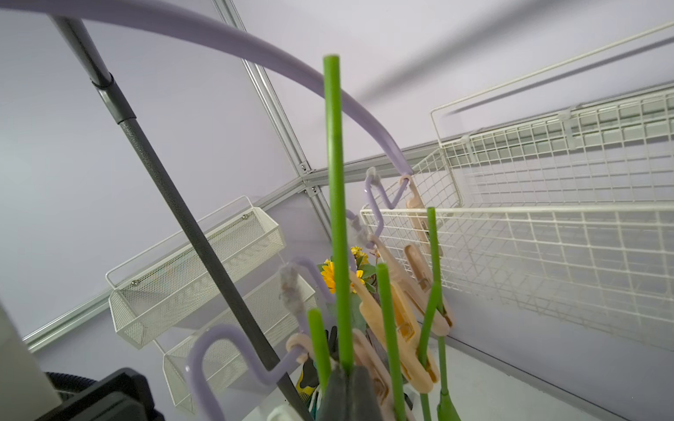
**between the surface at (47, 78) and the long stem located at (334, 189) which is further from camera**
surface at (47, 78)

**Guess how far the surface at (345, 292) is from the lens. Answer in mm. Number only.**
79

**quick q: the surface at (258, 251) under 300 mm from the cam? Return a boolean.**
false

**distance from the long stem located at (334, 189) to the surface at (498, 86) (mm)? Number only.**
289

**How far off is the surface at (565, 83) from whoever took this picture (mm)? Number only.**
263

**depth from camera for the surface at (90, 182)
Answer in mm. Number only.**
606

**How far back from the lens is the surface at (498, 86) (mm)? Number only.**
289

